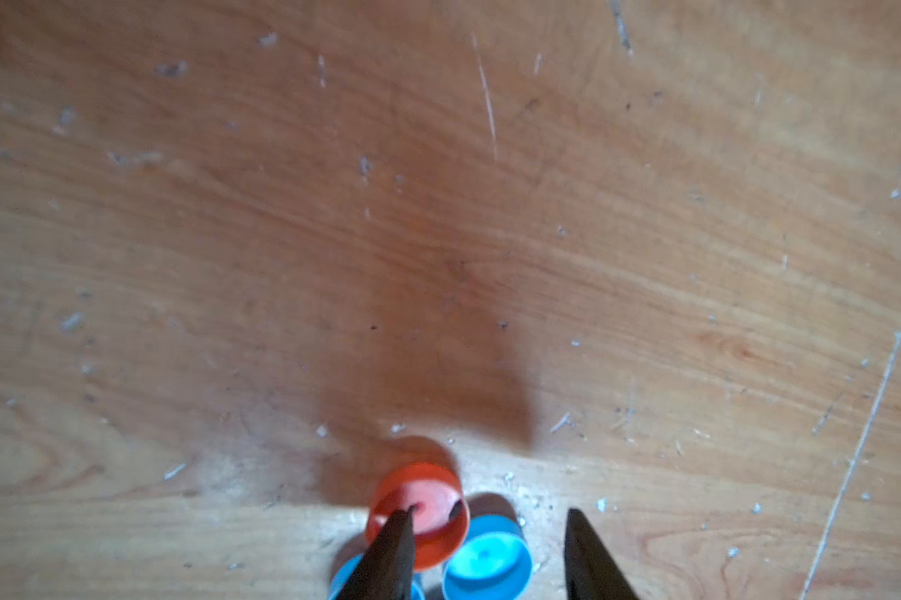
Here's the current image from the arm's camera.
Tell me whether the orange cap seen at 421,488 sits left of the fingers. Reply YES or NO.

YES.

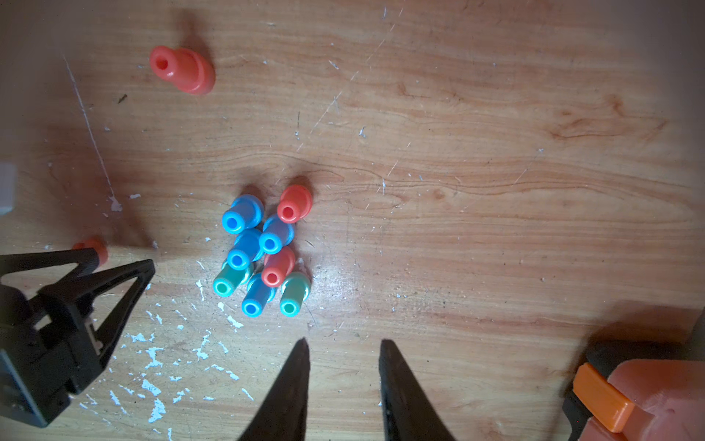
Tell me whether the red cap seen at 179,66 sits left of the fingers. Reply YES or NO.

YES.

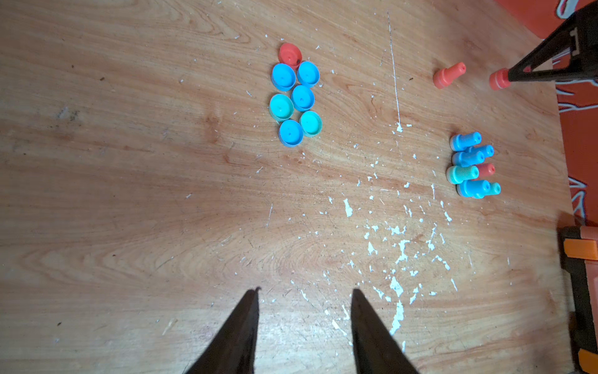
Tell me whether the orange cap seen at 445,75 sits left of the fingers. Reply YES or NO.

NO.

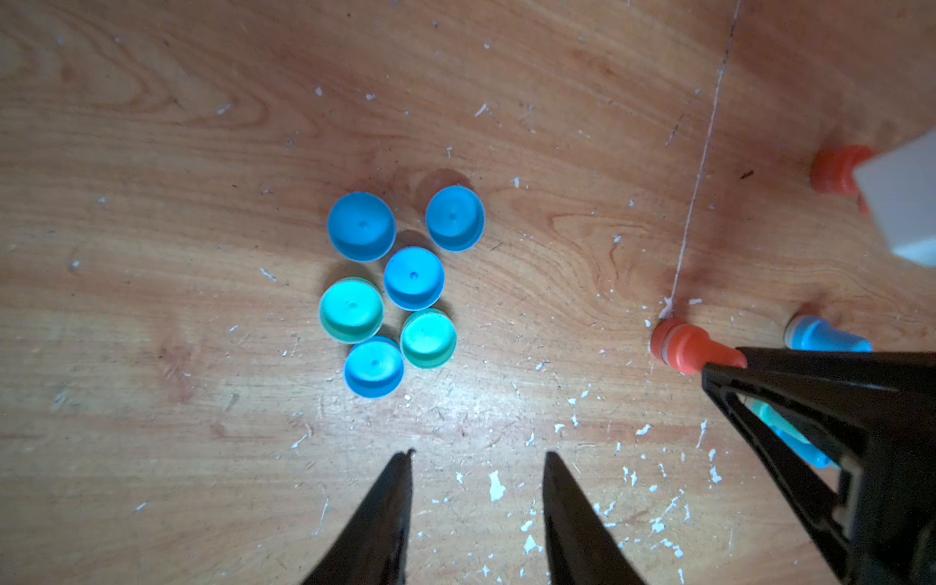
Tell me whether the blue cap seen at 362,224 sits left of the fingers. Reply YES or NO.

YES.

